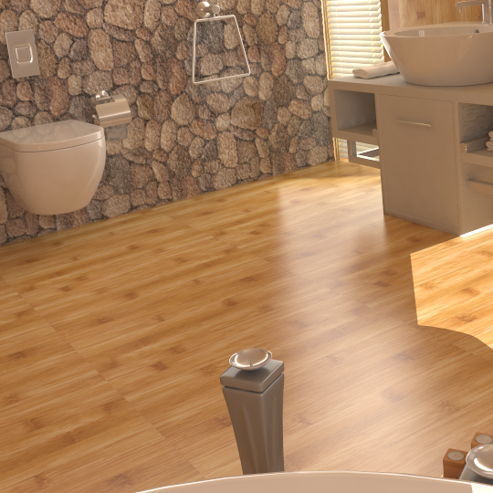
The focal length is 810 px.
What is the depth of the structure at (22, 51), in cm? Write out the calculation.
Edges: (19, 30), (26, 76)
Physical span ~ 20.4 cm
Span in the image = sqrt((26 - 19)**2 + (76 - 30)**2) = 47 px
Distance = focal length * physical span / span in the image = 810 * 20.4 / 47 = 351.6 cm
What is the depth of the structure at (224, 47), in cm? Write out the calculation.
Edges: (204, 0), (204, 83)
Physical span ~ 41.0 cm
Span in the image = 83 - 0 = 83 px
Distance = focal length * physical span / span in the image = 810 * 41.0 / 83 = 400.1 cm
